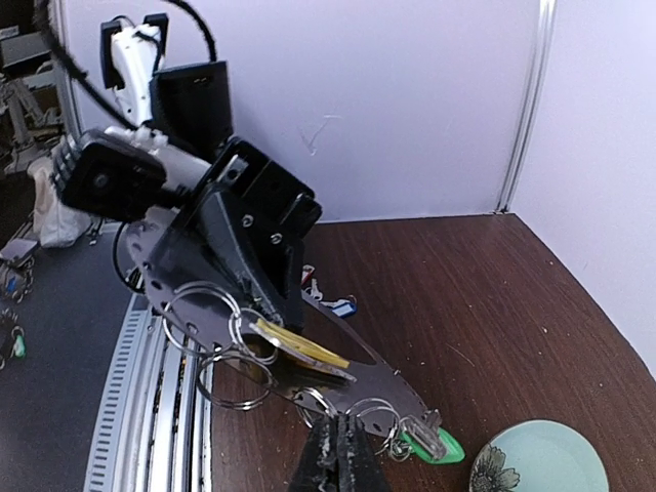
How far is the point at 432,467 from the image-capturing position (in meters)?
0.331

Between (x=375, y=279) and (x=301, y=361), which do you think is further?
(x=375, y=279)

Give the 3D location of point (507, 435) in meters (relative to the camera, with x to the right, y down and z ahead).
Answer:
(0.211, 0.229, 0.338)

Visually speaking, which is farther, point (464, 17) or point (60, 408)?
point (464, 17)

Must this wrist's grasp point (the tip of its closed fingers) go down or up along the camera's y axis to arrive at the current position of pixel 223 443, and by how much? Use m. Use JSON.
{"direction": "down", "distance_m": 0.178}

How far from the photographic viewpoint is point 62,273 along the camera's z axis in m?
0.548

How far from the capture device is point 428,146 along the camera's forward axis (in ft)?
2.426

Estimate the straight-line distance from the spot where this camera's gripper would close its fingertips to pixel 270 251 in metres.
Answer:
0.115

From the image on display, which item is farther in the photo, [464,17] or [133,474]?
[464,17]

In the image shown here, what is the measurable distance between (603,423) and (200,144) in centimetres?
59.4

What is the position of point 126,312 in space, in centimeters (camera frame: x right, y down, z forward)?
(-33.4, 11.1, 49.2)

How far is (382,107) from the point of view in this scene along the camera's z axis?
0.674 meters

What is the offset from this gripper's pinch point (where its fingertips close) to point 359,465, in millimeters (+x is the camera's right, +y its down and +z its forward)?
(4, -6, -27)

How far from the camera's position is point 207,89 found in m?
0.211

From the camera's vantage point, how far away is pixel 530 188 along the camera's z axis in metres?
0.749

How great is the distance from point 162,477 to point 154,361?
6.76 inches

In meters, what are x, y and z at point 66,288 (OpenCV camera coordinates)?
(-0.498, 0.084, 0.517)

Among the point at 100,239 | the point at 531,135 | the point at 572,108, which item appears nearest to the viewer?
the point at 572,108

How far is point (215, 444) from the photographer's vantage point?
34.5 centimetres

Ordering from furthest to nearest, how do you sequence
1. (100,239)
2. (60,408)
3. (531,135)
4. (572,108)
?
(531,135)
(100,239)
(572,108)
(60,408)

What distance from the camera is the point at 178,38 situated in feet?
1.730

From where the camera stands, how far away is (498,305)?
54.6 centimetres

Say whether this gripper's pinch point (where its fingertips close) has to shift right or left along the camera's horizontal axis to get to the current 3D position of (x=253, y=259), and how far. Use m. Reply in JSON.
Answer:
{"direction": "left", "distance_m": 0.037}

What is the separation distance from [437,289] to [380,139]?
1.111 feet

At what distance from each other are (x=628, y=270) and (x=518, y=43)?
0.530 metres

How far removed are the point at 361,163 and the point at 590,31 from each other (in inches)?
22.93

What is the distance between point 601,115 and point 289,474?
0.775 meters
